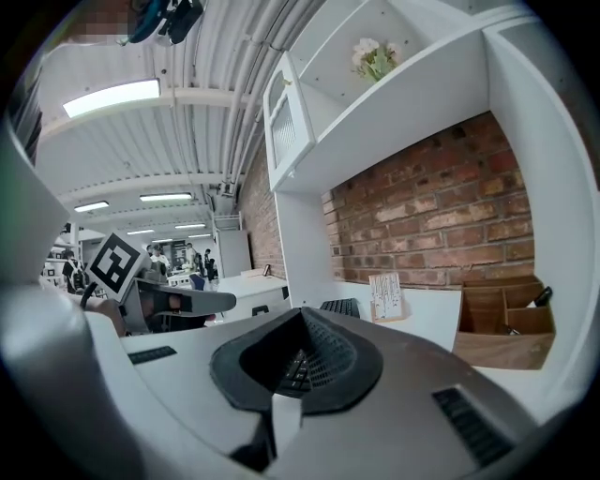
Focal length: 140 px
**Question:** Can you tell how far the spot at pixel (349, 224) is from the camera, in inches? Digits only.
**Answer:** 25.6

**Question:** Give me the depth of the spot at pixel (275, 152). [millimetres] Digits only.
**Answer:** 531

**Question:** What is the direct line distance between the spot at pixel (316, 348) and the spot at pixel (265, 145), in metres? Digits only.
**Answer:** 2.009

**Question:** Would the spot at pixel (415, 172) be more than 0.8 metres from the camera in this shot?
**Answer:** No

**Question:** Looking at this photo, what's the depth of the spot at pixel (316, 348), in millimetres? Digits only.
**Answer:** 83

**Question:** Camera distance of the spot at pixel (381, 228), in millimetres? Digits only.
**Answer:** 513

